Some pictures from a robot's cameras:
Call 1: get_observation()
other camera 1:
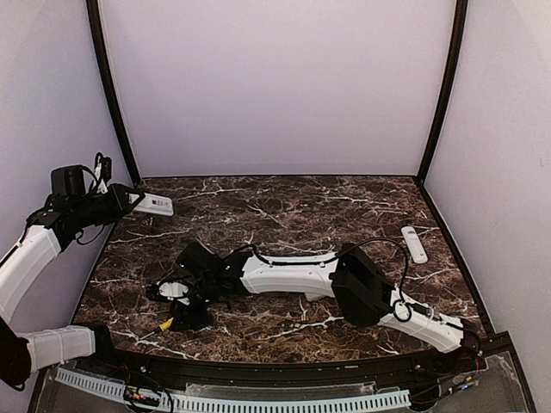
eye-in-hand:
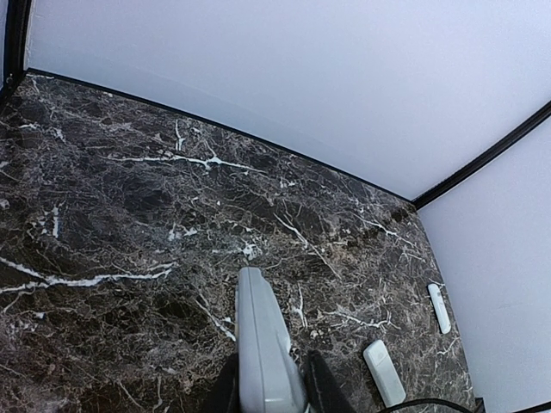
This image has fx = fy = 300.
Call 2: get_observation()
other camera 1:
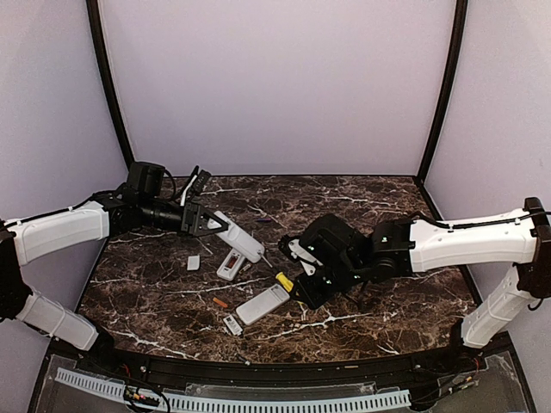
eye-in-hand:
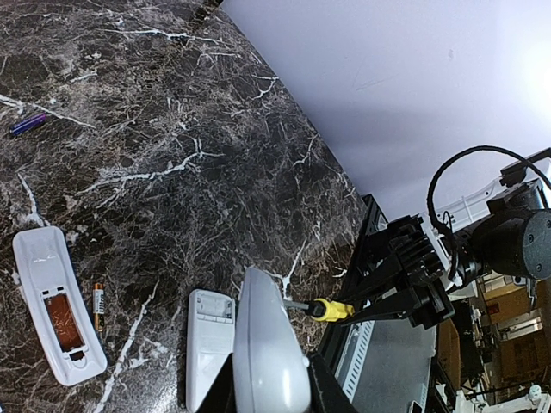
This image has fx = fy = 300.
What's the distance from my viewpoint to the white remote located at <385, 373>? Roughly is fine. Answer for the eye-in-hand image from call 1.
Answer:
approx. 0.43 meters
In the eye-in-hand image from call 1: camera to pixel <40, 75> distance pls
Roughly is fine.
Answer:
approx. 0.34 meters
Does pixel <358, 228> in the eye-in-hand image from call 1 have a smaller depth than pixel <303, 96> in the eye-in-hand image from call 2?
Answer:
yes
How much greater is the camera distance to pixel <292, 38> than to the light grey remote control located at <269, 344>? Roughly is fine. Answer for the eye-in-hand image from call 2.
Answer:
approx. 0.63 meters
